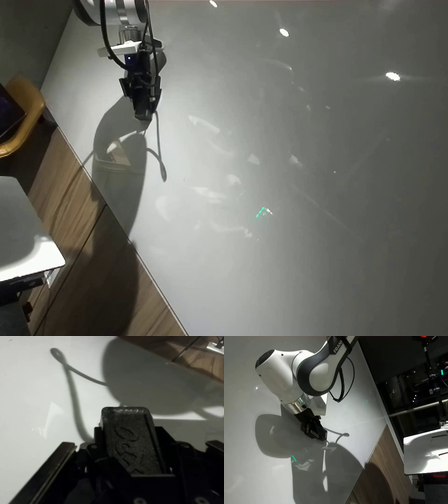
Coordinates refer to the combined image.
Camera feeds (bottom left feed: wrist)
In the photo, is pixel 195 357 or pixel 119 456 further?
pixel 195 357

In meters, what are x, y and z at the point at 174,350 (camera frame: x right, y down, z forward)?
(0.198, -0.219, 0.558)

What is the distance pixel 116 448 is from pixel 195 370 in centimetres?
44.0

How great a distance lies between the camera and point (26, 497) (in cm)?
7.4

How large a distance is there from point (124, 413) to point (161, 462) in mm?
58

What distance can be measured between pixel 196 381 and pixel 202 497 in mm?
428

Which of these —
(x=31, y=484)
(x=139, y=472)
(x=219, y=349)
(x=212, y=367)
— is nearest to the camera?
(x=31, y=484)

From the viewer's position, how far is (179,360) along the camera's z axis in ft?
1.68

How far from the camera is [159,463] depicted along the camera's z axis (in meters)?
0.13

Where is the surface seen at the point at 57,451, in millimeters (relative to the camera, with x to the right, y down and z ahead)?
(-36, 21, 111)

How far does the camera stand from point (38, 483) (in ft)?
0.27

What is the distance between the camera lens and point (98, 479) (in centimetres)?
10.5

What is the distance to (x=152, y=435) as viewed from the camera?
0.15 m

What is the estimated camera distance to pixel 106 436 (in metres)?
0.14

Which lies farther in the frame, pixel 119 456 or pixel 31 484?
pixel 119 456

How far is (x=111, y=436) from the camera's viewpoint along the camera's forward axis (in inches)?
5.67

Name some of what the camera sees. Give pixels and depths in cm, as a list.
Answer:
- dark grey block [132, 445]: 14.1 cm

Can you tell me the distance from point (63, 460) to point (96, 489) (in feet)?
0.10
